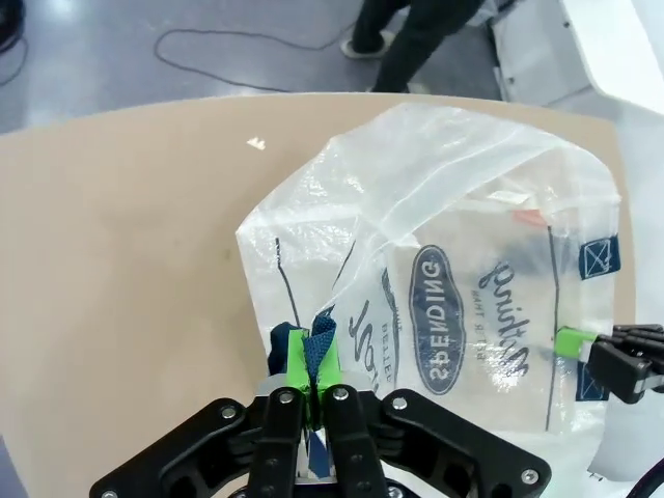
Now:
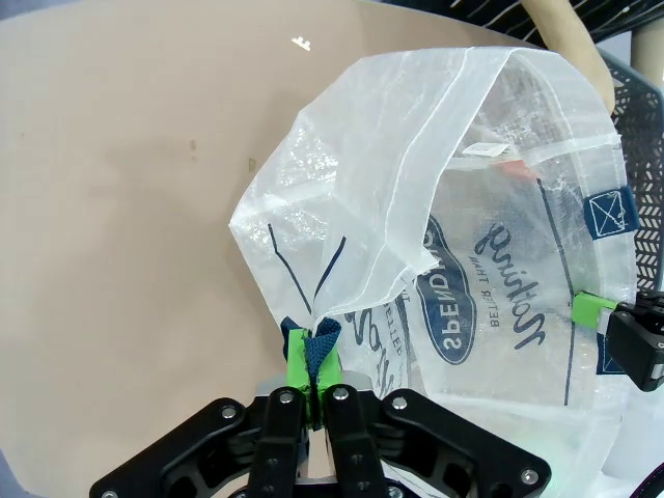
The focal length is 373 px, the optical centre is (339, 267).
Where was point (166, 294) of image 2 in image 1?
[171, 370]
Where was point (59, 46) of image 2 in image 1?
[51, 164]
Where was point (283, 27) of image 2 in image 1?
[239, 130]
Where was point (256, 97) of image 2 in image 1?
[224, 197]
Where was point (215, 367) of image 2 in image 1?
hidden
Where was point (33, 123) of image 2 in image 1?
[39, 234]
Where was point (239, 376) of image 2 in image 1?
hidden
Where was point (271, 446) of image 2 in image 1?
on the gripper
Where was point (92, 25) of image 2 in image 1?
[77, 144]
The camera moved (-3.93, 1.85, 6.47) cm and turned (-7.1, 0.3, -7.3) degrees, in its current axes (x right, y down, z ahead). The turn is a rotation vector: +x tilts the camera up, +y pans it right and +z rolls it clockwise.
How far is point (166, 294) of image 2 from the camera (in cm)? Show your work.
Same point in image 1: (171, 370)
Lens distortion: too large to triangulate
Depth by eye ≈ 33.6 cm
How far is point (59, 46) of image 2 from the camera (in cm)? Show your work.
Same point in image 1: (51, 164)
Lens distortion: too large to triangulate
Depth by eye ≈ 25.7 cm
